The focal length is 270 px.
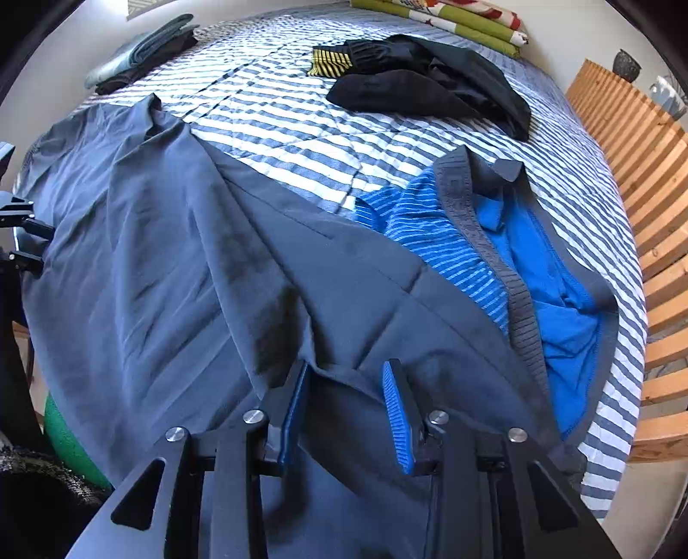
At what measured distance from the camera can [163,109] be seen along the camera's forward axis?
0.767 ft

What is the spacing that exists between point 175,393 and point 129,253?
3.98 inches

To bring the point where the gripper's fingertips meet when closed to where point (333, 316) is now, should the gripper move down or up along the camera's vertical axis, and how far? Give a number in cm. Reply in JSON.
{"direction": "up", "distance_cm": 2.8}

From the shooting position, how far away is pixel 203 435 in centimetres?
6.7

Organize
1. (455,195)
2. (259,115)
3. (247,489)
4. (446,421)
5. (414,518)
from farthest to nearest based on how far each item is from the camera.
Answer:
1. (259,115)
2. (455,195)
3. (414,518)
4. (446,421)
5. (247,489)

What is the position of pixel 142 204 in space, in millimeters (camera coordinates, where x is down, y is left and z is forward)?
(-73, 155, 152)

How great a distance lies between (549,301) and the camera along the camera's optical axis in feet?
0.52

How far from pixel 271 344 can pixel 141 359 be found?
82mm

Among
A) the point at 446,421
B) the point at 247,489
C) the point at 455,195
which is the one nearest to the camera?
the point at 247,489

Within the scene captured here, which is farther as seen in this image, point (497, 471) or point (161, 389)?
point (161, 389)

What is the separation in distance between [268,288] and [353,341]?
49 mm

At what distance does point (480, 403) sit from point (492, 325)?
41mm

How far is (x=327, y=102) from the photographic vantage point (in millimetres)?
233

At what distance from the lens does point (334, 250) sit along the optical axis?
0.14 metres

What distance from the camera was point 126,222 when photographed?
14.3cm

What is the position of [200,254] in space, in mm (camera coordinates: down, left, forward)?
(-26, 85, 139)

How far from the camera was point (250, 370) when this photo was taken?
0.370 ft

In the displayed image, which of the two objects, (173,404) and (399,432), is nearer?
(399,432)

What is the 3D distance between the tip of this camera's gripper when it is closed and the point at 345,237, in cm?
7.3

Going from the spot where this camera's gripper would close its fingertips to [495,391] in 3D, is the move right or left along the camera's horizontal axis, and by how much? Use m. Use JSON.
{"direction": "right", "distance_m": 0.073}

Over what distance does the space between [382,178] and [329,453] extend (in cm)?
19.1

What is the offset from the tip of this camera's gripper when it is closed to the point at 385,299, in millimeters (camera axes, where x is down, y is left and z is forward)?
(-36, -19, 1)

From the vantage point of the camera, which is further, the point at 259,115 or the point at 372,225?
the point at 259,115

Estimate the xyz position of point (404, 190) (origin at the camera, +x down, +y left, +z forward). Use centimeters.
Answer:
(-7.7, -4.2, 17.3)

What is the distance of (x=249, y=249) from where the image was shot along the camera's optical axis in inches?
5.42

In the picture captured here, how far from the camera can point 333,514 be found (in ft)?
0.31

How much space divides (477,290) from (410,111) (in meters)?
0.21
